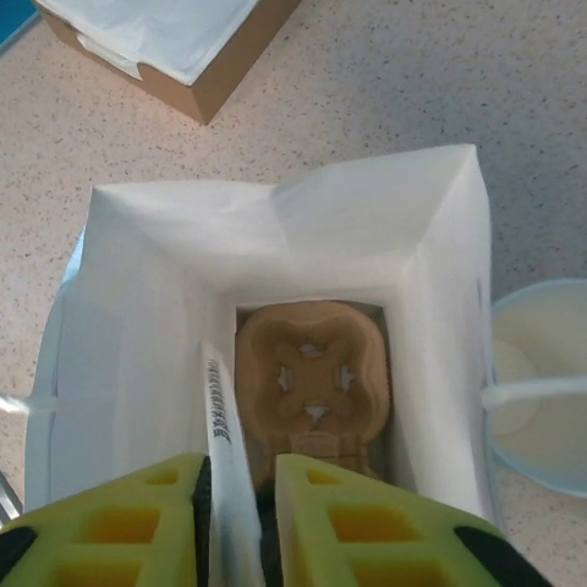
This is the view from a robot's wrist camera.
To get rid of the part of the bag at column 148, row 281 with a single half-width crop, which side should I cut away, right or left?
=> Left
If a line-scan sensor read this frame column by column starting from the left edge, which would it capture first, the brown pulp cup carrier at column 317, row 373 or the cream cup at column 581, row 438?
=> The brown pulp cup carrier
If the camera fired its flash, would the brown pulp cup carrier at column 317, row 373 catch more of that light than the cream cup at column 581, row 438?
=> No
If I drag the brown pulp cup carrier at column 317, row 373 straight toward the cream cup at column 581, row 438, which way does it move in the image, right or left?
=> Right
